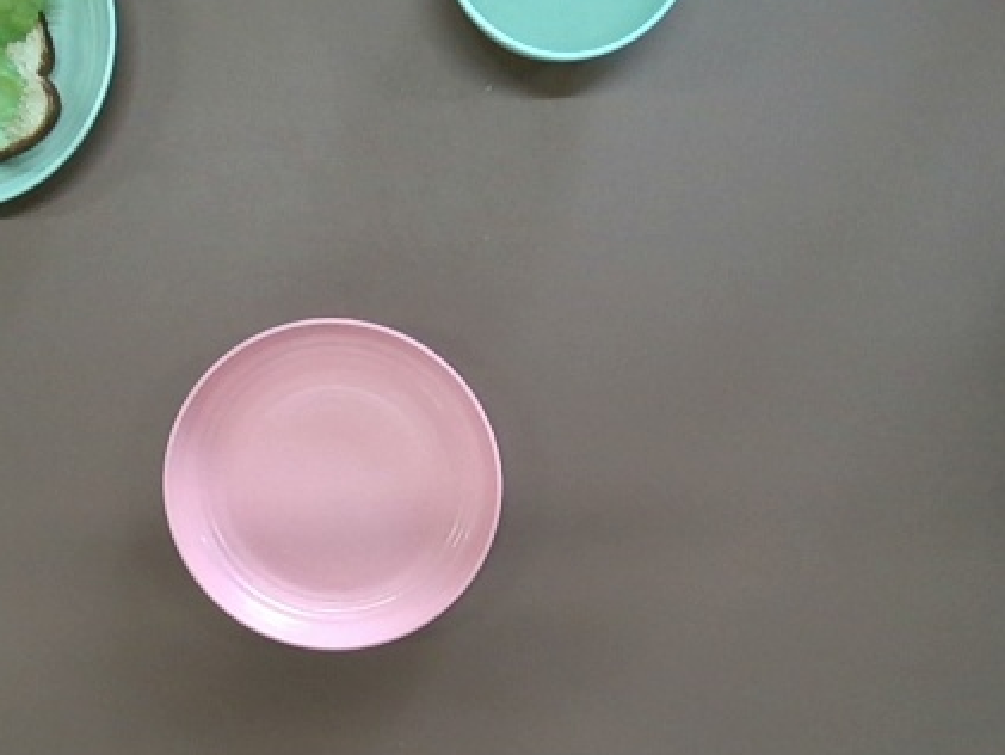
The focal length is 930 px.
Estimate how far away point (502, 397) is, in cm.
55.5
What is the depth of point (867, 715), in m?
0.59
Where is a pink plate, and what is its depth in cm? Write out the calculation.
Pixel: (333, 483)
Endpoints: (163, 485), (502, 485)
Span in pixels = 502 − 163 = 339 px
True span ≈ 19.8 cm
Distance = focal length × true span ÷ span in pixels = 930 × 19.8 ÷ 339 = 54.3 cm
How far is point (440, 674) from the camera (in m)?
0.59
